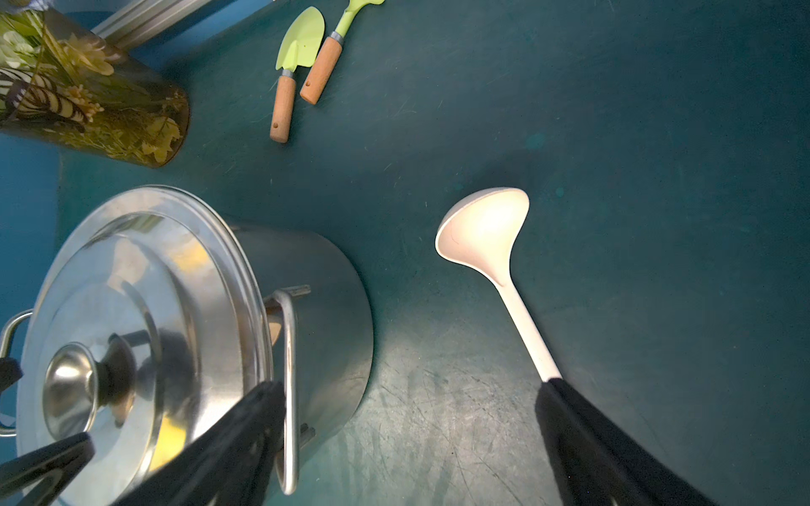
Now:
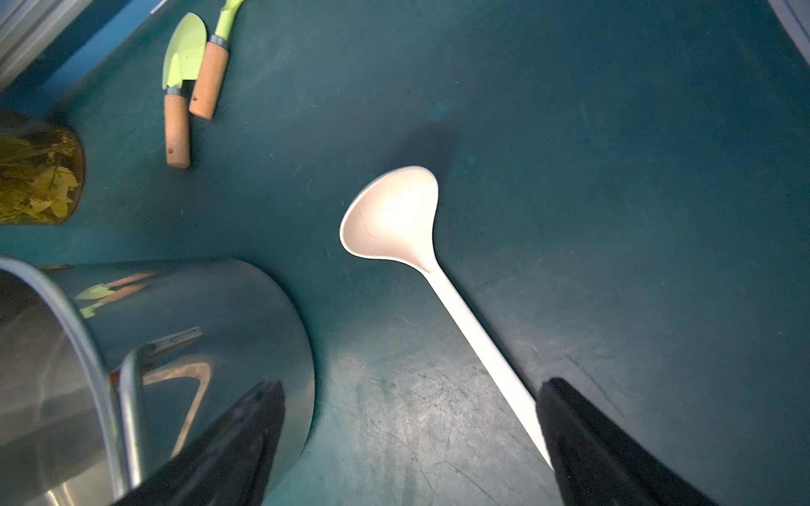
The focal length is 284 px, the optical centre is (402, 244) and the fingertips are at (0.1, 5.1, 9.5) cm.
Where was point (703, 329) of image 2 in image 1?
[770, 401]
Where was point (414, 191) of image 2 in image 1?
[506, 210]
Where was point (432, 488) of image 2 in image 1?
[466, 485]
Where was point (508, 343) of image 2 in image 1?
[566, 368]
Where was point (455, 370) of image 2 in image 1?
[509, 381]
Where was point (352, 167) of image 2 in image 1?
[441, 175]
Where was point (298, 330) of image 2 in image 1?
[366, 311]
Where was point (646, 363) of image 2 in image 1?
[705, 420]
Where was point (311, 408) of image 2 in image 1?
[364, 384]
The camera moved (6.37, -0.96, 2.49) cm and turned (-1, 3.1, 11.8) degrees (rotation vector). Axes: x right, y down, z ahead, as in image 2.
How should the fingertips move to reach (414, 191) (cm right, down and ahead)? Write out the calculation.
Same point in image 1: (506, 210)
Lens distortion: small
With the camera's turn undone = (506, 210) rotated by (1, -3.1, -11.8) degrees = (480, 187)
Disparity in x = 480 - 414 = 66 px
Pixels from centre = 480 - 402 = 78 px
Depth = (focal length * move right - pixels from centre * move ahead) / disparity = (284 * 6.37 - 78 * 2.49) / 66 = (1809.08 - 194.22) / 66 = 1614.86 / 66 = 24.5 cm
Right of the camera ~ 1.0 cm
Down from the camera ~ -4.3 cm
Offset = (right, down, depth) - fingertips = (1.0, -4.3, 24.5) - (0.1, 5.1, 9.5) = (0.9, -9.4, 15.0) cm
Would the fingertips close on that exact spot? no
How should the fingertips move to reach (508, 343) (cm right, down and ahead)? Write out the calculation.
Same point in image 1: (566, 368)
Lens distortion: small
With the camera's turn undone = (566, 368) rotated by (1, -3.1, -11.8) degrees = (566, 325)
Disparity in x = 566 - 508 = 58 px
Pixels from centre = 566 - 402 = 164 px
Depth = (focal length * move right - pixels from centre * move ahead) / disparity = (284 * 6.37 - 164 * 2.49) / 58 = (1809.08 - 408.36) / 58 = 1400.72 / 58 = 24.2 cm
Right of the camera ~ 8.9 cm
Down from the camera ~ 7.9 cm
Offset = (right, down, depth) - fingertips = (8.9, 7.9, 24.2) - (0.1, 5.1, 9.5) = (8.8, 2.8, 14.7) cm
Would the fingertips close on that exact spot? no
